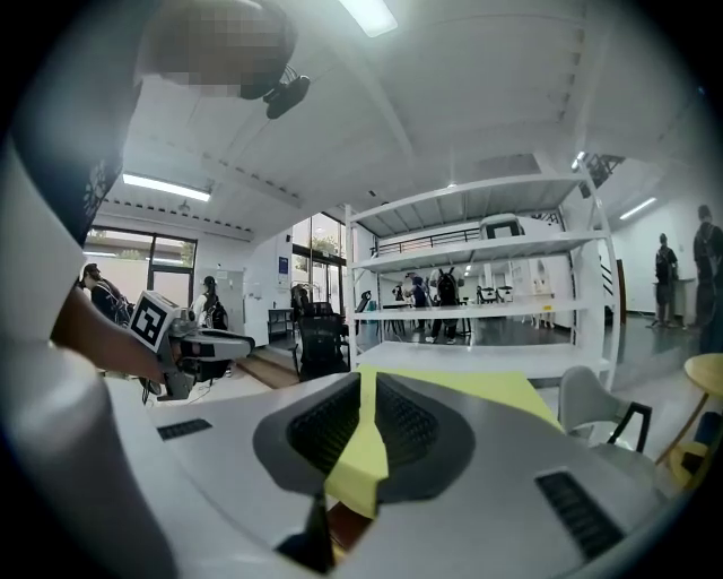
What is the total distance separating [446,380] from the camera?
2.084 ft

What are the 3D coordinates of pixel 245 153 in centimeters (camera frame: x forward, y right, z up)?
(148.7, -142.9, 163.4)

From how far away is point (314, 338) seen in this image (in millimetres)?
1930

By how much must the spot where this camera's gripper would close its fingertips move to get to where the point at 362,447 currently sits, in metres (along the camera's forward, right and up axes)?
(0.216, 0.001, -0.326)

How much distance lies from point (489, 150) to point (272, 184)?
9.494 ft

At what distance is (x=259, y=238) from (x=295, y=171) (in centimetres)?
229.7

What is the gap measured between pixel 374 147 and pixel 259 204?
88.08 inches

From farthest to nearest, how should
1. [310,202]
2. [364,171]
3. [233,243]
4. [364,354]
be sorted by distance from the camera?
[233,243] > [310,202] > [364,171] > [364,354]

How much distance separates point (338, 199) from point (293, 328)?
139.44 inches

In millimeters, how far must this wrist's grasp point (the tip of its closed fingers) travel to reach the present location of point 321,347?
2000

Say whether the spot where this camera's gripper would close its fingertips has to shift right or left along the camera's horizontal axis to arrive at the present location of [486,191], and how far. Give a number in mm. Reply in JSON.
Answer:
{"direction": "right", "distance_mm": 889}

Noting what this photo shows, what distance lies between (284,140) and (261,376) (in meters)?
3.056

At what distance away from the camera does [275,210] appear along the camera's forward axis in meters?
2.927

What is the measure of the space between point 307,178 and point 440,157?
5.870 feet

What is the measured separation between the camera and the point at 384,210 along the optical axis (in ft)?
4.257

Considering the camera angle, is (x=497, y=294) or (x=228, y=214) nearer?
(x=228, y=214)

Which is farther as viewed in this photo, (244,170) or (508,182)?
(244,170)

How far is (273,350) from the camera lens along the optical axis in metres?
3.144

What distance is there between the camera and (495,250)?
1.010 metres

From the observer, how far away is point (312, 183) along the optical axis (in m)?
2.304

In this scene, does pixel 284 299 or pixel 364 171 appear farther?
pixel 284 299

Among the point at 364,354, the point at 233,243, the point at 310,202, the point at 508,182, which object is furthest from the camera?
the point at 233,243

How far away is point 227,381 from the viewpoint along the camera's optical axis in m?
1.948

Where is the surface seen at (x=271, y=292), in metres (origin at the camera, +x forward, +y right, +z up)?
(4.146, -2.422, -0.087)

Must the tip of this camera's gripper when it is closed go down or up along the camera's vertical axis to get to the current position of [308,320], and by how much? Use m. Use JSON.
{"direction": "down", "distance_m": 0.320}

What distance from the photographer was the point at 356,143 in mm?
1629

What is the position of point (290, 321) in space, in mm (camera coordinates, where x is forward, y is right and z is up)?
(4411, -2007, -894)
